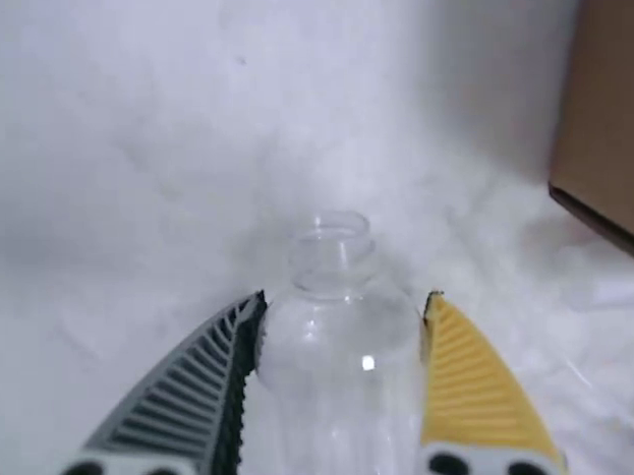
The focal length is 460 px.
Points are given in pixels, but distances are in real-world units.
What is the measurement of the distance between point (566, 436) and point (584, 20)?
124 mm

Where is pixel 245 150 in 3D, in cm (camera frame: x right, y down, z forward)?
(-1.8, -2.2, 11.3)

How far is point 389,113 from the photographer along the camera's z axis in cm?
11.0

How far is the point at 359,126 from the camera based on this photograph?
111 mm

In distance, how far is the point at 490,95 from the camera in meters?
0.108

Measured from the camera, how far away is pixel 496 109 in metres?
0.109

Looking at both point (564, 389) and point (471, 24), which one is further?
point (564, 389)

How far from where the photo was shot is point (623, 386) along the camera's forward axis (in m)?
0.140

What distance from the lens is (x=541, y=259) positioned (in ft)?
0.407

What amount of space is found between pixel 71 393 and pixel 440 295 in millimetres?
116

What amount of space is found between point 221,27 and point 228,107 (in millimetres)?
17

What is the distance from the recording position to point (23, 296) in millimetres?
130

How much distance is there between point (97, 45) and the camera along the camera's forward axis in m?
0.104

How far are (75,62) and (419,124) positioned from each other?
0.081m

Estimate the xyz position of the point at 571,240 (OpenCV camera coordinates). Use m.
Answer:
(0.067, 0.001, 0.122)

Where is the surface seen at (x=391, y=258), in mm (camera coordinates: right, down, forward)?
(20, 6, 124)

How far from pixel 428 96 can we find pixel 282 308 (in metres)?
0.065

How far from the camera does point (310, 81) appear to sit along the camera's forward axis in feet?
0.352

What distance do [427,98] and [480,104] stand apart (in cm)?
1.3
